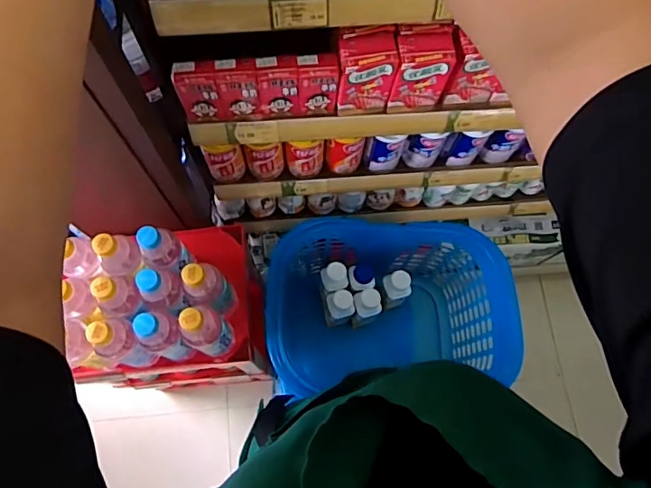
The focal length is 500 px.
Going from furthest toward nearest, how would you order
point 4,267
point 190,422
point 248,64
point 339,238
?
point 190,422 > point 339,238 > point 248,64 > point 4,267

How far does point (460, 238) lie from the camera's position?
3.076ft

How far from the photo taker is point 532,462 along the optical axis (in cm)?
26.0

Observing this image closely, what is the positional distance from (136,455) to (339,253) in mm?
776

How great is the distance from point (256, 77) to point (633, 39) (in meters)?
0.45

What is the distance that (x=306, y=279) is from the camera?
1051mm

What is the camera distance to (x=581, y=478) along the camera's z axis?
9.76 inches

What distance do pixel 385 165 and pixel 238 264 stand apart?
0.31m

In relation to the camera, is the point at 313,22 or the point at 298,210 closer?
the point at 313,22

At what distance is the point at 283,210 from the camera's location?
1043mm

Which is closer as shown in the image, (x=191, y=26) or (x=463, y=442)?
(x=463, y=442)

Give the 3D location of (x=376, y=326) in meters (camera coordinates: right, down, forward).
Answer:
(0.110, 0.178, 1.089)

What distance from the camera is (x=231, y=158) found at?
31.37 inches

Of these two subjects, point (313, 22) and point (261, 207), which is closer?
point (313, 22)

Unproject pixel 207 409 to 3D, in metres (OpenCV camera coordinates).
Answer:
(-0.326, 0.458, 1.388)

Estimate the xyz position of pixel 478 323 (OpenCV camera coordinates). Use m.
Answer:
(0.288, 0.150, 0.965)

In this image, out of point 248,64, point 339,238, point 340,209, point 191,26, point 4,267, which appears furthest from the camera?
point 340,209

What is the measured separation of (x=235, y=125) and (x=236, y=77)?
0.10m

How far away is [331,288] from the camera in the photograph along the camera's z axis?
984 millimetres

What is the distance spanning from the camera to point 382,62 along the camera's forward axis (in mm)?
592

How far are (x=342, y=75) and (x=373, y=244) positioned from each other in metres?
0.43

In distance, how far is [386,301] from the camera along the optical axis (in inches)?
40.34

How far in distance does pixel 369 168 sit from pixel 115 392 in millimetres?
880
